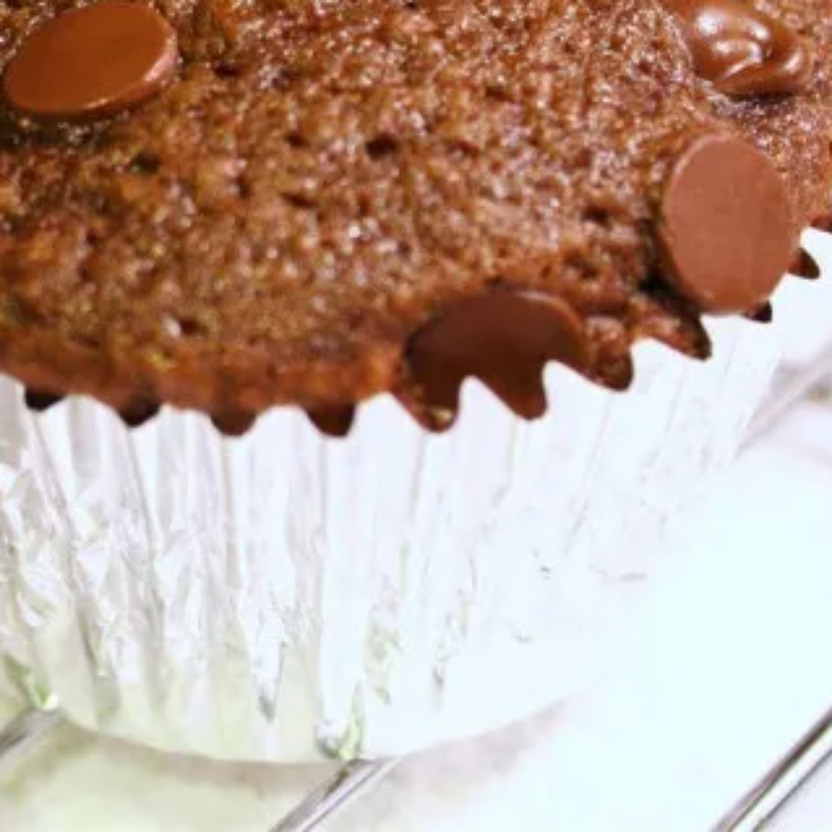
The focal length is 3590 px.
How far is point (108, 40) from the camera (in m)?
0.222
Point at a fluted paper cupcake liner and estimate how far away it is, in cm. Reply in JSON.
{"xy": [282, 533], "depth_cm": 21.9}
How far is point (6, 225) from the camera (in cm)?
21.8
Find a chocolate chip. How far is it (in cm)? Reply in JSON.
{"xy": [723, 225], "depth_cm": 21.6}
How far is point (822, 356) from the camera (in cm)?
26.5
